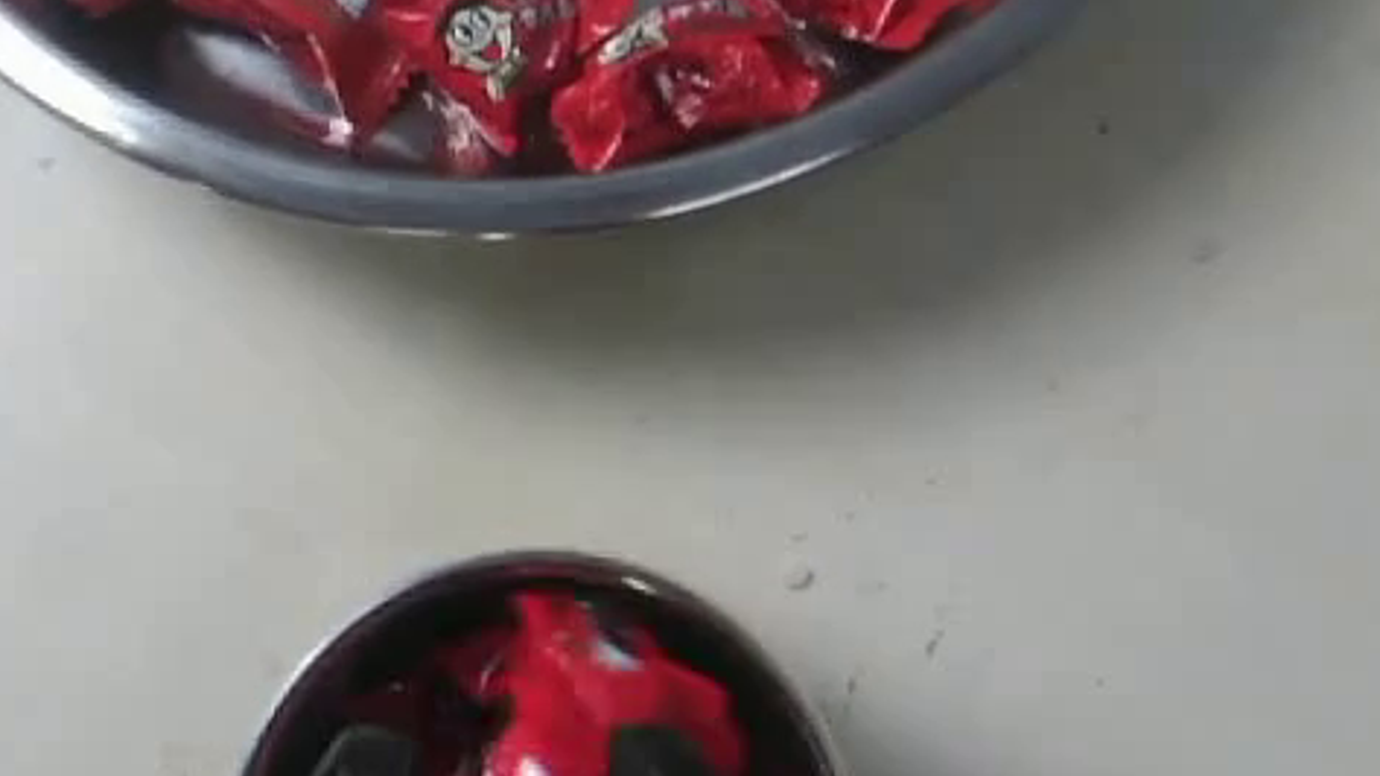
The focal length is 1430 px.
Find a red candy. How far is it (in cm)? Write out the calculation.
Position in the image: (713, 62)
Edge pixels: (562, 134), (794, 32)
Apparent size = sqrt((794 - 562)^2 + (134 - 32)^2) = 253 px
Physical size ≈ 3.8 cm
Depth = focal length * physical size / apparent size = 1430 * 3.8 / 253 = 21.5 cm
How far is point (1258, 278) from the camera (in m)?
0.23
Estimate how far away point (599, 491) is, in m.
0.23
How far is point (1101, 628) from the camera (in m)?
0.22
